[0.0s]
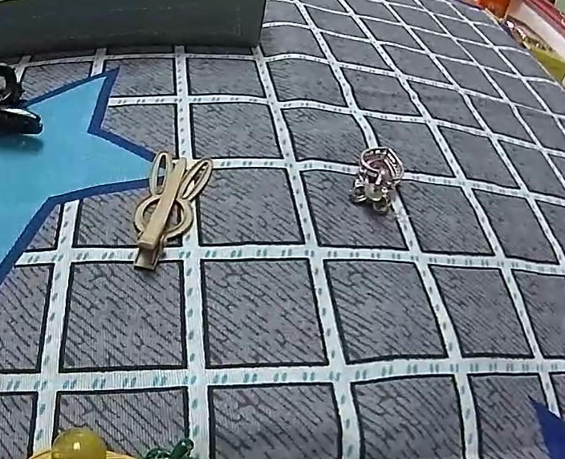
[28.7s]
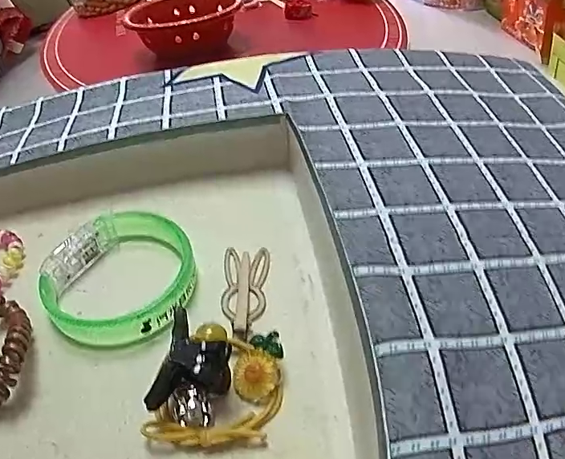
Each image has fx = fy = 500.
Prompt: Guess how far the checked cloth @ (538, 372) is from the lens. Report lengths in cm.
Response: 18.8

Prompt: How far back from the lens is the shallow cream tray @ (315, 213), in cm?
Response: 23.4

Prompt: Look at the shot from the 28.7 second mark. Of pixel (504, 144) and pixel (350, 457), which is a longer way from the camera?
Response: pixel (504, 144)

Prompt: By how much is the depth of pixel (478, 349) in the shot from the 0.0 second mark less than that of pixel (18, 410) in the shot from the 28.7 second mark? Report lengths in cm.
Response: 2.7

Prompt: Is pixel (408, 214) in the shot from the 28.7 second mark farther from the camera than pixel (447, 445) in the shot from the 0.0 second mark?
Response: yes

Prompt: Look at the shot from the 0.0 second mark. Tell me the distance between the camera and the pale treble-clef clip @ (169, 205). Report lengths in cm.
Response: 15.7

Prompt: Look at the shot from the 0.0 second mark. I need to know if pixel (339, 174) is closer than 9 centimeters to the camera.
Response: no

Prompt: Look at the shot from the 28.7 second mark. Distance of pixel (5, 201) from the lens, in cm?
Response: 26.8

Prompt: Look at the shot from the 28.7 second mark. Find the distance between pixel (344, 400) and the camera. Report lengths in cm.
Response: 18.0

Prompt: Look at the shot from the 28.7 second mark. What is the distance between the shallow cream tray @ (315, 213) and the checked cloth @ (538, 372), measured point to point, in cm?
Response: 12.4

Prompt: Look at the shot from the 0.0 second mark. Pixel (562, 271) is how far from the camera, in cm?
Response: 18.7

